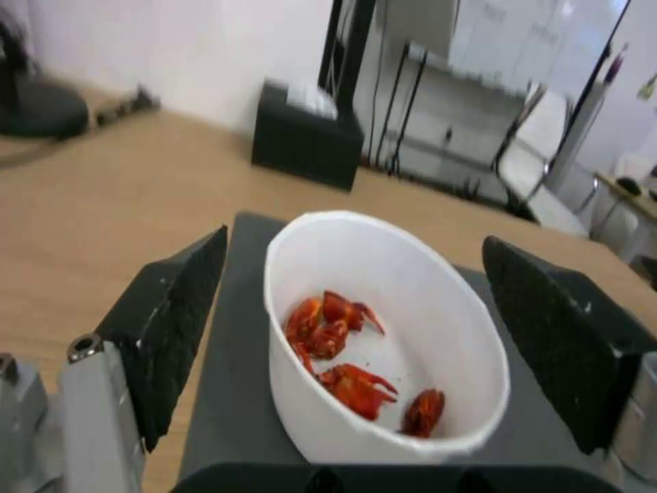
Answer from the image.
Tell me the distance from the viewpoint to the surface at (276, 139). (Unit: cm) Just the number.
60.6

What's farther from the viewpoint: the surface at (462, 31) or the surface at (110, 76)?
surface at (462, 31)

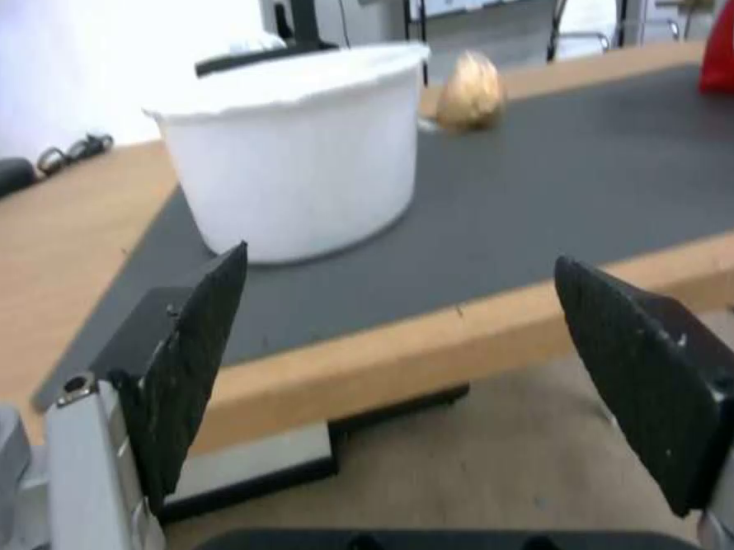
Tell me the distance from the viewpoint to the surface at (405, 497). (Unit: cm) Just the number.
104.3

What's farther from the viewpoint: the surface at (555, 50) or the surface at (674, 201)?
surface at (555, 50)

